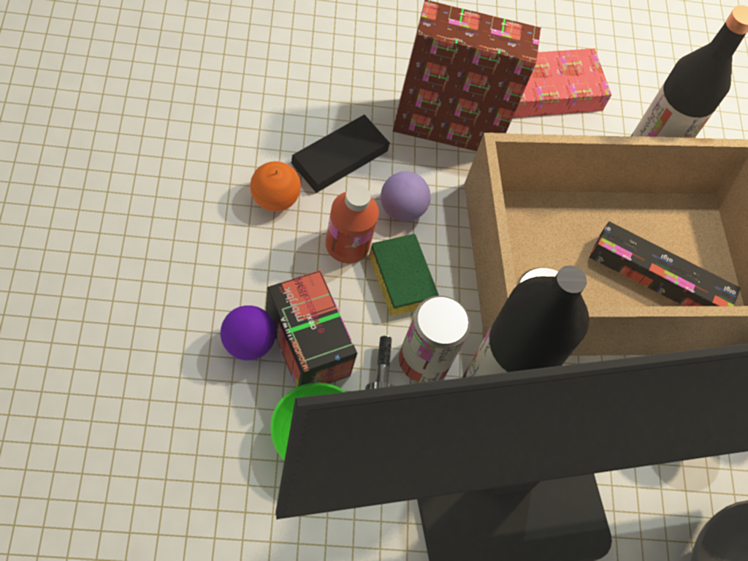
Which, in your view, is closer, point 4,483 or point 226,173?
point 4,483

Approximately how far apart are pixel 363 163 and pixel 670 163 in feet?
1.366

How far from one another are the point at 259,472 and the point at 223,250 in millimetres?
297

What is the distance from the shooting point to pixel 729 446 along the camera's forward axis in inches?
42.49

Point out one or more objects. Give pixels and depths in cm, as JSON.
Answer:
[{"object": "sponge", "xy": [402, 273], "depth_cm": 123.3}, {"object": "box", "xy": [340, 153], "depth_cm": 131.4}]

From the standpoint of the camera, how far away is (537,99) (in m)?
1.381

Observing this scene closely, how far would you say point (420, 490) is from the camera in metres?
1.008

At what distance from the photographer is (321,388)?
1147 mm

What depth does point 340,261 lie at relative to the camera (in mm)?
1263

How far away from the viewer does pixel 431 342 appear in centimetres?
109.5

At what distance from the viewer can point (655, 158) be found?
129.6 cm

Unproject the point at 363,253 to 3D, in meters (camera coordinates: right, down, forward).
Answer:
(-0.014, -0.035, 1.252)

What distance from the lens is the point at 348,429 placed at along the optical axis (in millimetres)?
774

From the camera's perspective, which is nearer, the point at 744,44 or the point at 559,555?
the point at 559,555

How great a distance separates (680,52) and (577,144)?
0.380 meters

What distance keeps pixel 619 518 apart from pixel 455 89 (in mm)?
577

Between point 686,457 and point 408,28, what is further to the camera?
point 408,28

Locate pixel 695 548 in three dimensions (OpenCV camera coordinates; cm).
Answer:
(35.9, 30.0, 108.1)
